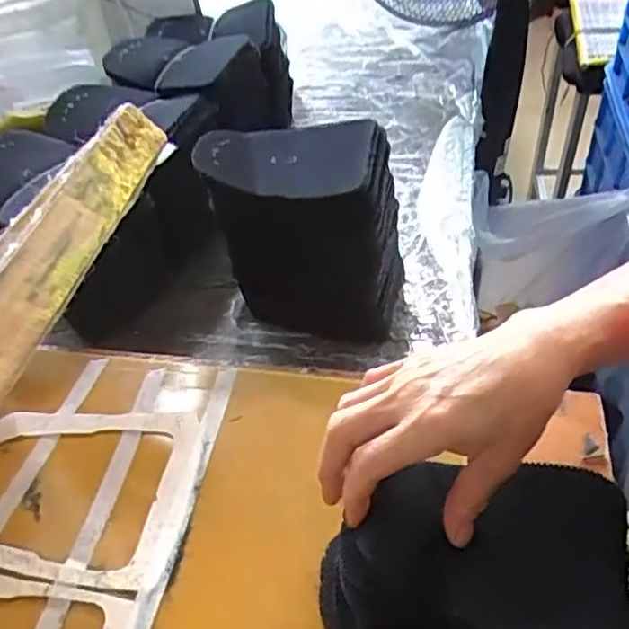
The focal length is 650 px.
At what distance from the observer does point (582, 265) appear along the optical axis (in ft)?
3.52

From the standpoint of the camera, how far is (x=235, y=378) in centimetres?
50.9

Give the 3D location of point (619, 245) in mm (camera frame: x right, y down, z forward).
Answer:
(461, -104, 981)

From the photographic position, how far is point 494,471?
13.35 inches

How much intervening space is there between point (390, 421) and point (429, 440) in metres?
0.03

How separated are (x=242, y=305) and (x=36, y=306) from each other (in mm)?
356

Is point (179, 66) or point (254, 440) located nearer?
point (254, 440)

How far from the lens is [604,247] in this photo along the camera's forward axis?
3.286 ft

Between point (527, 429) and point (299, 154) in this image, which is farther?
point (299, 154)

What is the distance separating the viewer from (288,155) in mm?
523

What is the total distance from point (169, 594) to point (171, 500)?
0.205 feet

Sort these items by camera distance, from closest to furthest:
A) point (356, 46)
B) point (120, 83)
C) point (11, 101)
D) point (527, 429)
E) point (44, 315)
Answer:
1. point (44, 315)
2. point (527, 429)
3. point (120, 83)
4. point (11, 101)
5. point (356, 46)

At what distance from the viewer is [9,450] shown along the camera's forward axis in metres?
0.48

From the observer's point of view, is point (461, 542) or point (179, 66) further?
point (179, 66)

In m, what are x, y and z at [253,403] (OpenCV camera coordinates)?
(-0.046, 0.067, 0.491)

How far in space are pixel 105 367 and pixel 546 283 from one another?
3.042 ft

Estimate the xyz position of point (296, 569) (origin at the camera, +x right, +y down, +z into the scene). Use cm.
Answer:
(-1.1, 15.9, 40.4)

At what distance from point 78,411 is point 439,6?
82.8 cm

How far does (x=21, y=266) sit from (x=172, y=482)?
0.22m

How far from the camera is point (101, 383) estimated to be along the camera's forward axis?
0.52 m

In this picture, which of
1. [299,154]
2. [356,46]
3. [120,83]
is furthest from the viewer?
[356,46]

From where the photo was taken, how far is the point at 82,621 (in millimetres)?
386

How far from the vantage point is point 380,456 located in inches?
13.21
